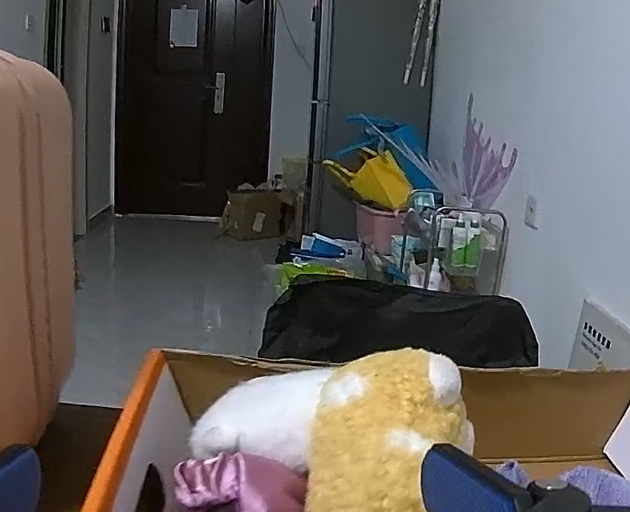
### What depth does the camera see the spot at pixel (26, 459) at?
12 cm

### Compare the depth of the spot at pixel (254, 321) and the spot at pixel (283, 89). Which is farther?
the spot at pixel (283, 89)

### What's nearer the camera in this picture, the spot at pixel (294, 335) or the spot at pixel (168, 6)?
the spot at pixel (294, 335)

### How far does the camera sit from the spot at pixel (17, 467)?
11 cm

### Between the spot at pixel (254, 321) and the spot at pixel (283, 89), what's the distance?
235 cm

